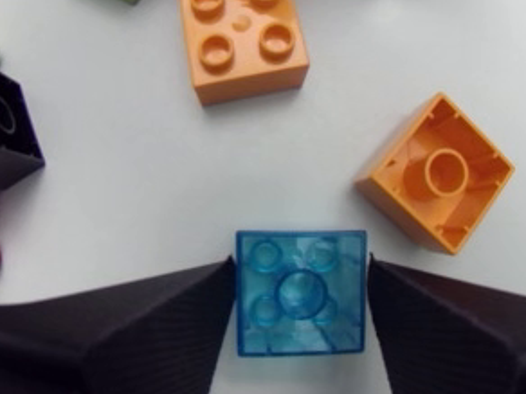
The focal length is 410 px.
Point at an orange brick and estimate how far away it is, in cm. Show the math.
Pixel: (238, 13)
Opposite edges: (186, 47), (300, 25)
Size in pixels = sqrt((300 - 186)**2 + (47 - 25)**2) = 116 px
Actual size ~ 3.1 cm
Depth = focal length * actual size / size in pixels = 410 * 3.1 / 116 = 11.0 cm
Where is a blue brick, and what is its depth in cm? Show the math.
Pixel: (299, 267)
Opposite edges: (238, 293), (364, 293)
Size in pixels = 364 - 238 = 126 px
Actual size ~ 3.1 cm
Depth = focal length * actual size / size in pixels = 410 * 3.1 / 126 = 10.1 cm
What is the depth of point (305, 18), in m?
0.126
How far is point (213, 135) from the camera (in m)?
0.119
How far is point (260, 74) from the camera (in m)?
0.104
